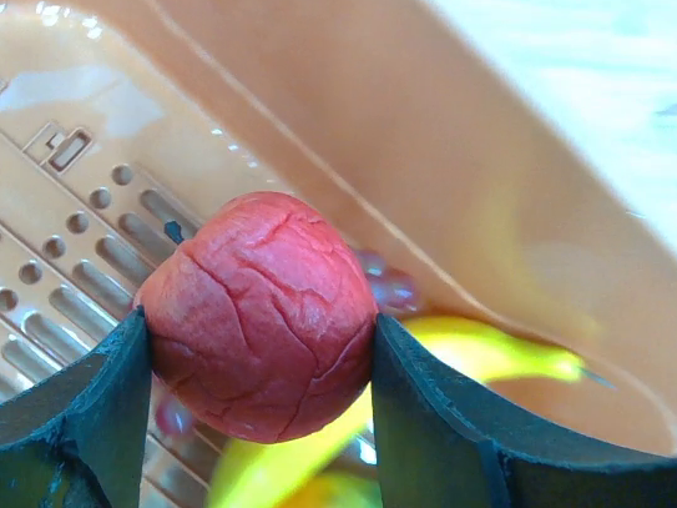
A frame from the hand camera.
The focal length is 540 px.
A gripper closing on the red round fruit seen at (x=258, y=315) needs an opening of about 0.06 metres.
Along the camera's viewing axis, the red round fruit seen at (x=258, y=315) is 0.12 metres out.
